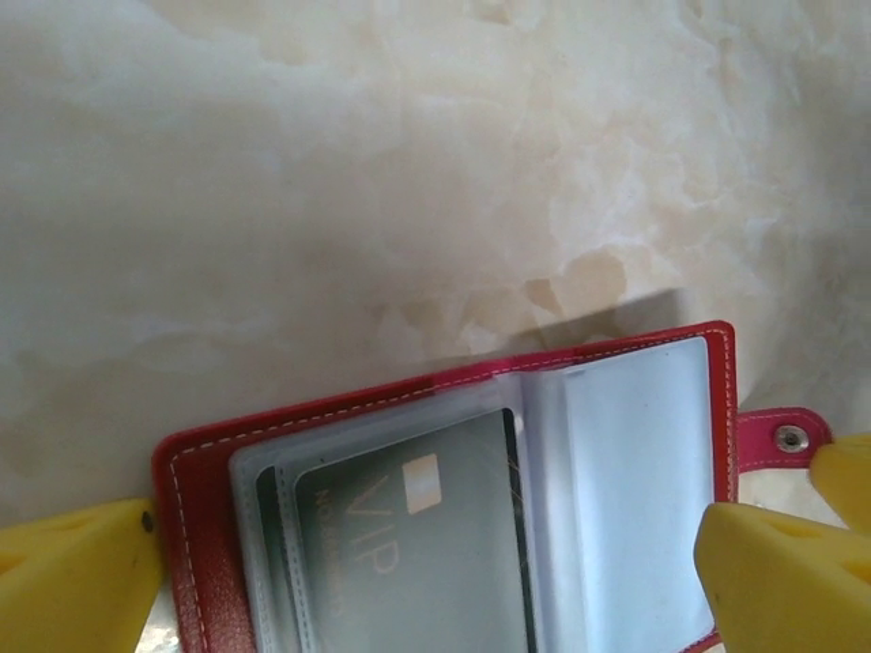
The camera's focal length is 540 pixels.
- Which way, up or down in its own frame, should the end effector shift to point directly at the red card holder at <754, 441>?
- down
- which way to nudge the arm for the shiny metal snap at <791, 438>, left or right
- right
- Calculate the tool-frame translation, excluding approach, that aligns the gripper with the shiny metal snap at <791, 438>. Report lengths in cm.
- right by 12.1cm, then down by 3.8cm
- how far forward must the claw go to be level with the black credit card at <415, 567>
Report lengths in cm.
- about 1.0cm
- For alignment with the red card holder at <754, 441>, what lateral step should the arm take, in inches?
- right by 4.2in
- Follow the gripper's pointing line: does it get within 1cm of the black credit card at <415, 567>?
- no
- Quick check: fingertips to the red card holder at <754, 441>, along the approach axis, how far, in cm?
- about 7.4cm
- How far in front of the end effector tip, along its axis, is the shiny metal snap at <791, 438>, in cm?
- about 7.6cm
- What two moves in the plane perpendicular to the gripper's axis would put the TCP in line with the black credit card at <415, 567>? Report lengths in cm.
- left by 0.3cm, then down by 2.3cm
